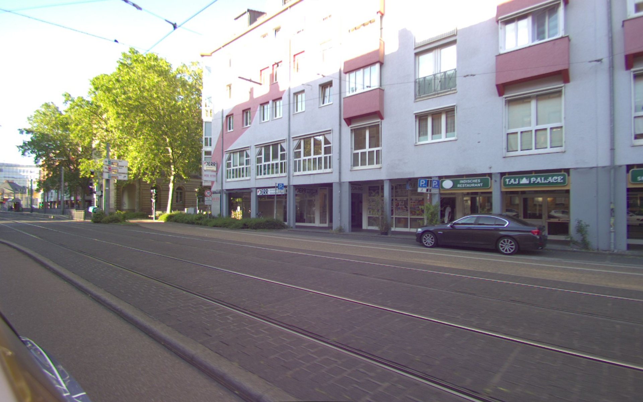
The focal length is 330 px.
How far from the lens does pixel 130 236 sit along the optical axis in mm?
16531

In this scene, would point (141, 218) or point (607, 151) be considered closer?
point (607, 151)

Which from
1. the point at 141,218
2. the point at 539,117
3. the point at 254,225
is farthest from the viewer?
the point at 141,218

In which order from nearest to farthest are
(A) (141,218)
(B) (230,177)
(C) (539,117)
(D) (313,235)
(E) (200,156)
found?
1. (C) (539,117)
2. (D) (313,235)
3. (B) (230,177)
4. (E) (200,156)
5. (A) (141,218)

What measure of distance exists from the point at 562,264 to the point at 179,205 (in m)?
55.4

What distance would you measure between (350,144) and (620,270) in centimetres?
1395

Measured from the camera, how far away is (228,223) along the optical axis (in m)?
25.3

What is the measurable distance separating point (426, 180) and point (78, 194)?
85.5m

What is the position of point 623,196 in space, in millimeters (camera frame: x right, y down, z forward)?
(11045, -123, 12030)

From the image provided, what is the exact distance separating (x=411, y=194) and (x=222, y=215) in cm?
1698

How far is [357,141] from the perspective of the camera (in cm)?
2233

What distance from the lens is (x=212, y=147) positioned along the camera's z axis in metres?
31.2

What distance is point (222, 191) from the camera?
29771 millimetres

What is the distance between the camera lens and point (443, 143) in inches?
649

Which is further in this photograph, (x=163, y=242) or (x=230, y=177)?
(x=230, y=177)

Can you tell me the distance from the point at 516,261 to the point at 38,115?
7664 cm

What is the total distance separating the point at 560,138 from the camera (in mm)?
13566

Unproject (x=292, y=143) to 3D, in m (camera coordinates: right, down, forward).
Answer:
(-1.72, -3.87, 23.80)

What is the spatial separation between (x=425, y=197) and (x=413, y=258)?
10355 millimetres

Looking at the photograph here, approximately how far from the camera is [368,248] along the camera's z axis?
1381cm

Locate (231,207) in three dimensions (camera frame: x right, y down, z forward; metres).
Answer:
(-9.18, 0.76, 36.00)

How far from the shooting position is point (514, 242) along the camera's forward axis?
12058mm

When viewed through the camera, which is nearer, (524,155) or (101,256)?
(101,256)
